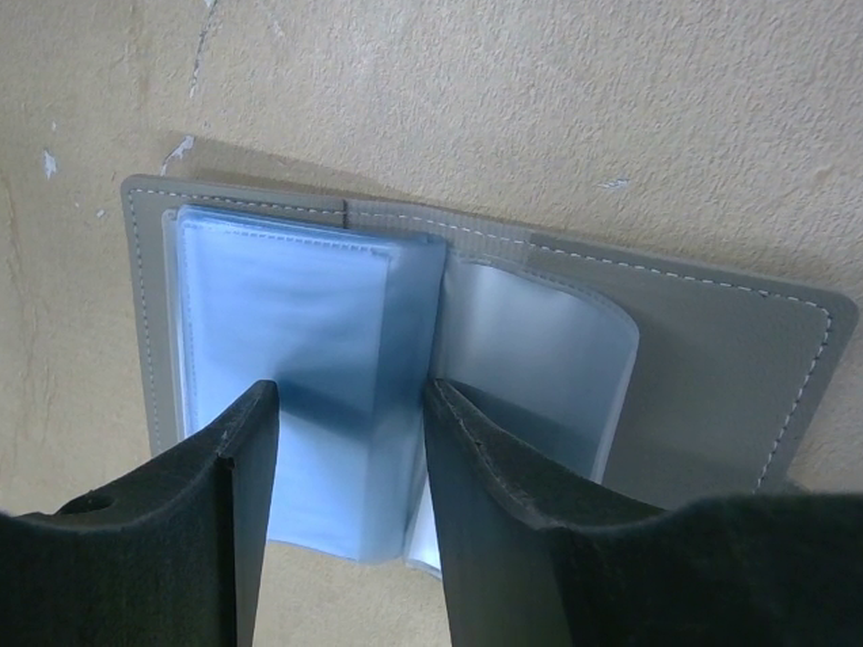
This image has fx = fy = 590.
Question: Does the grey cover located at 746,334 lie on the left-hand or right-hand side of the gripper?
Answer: right

